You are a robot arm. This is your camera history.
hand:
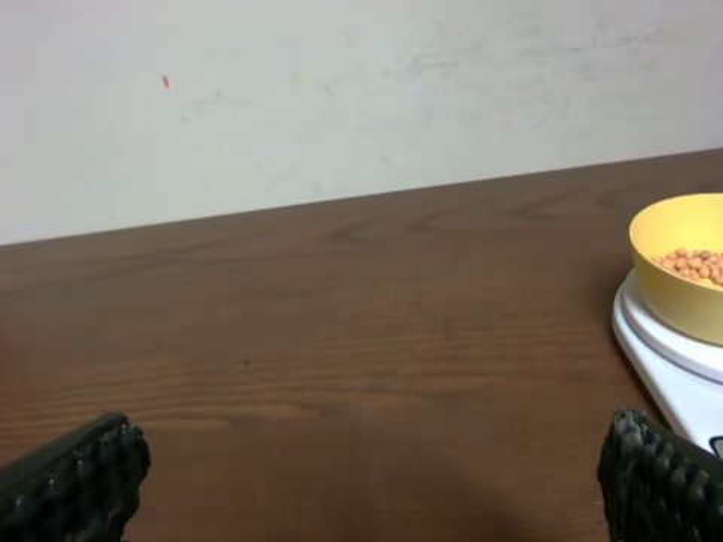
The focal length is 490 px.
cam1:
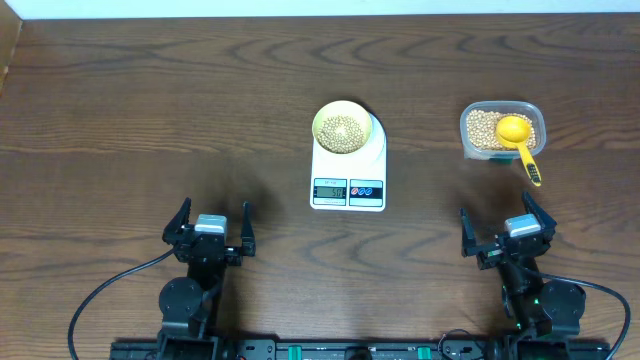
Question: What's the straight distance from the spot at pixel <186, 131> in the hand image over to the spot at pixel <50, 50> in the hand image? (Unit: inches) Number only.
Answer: 5.9

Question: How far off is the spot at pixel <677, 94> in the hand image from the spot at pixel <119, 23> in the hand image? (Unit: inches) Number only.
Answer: 24.7

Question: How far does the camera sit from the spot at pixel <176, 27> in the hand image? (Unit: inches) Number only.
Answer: 20.0

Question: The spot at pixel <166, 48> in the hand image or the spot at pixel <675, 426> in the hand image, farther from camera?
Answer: spot at pixel <166, 48> in the hand image

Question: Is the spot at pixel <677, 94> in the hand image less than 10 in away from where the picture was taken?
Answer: no

